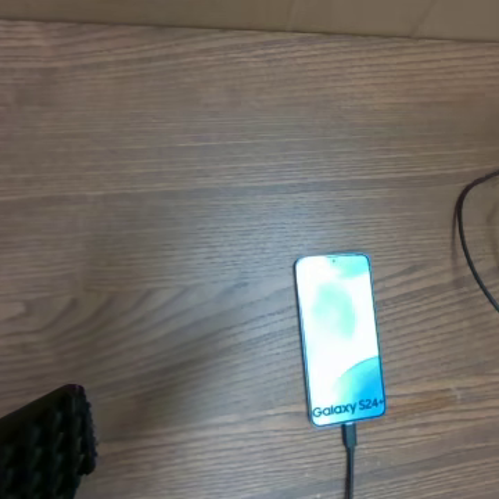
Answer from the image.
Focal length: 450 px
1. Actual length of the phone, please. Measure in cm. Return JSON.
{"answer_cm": 15.8}
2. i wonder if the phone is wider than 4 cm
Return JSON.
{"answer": true}
